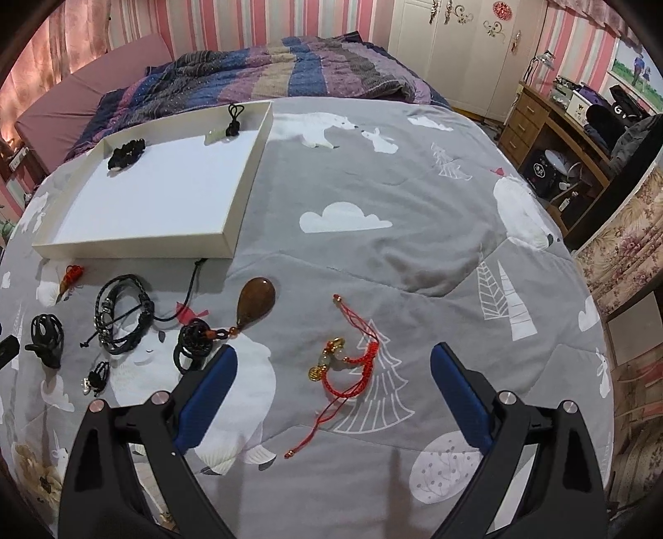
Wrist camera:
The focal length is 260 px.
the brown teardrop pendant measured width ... 3 cm.
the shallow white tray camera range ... 23 cm.
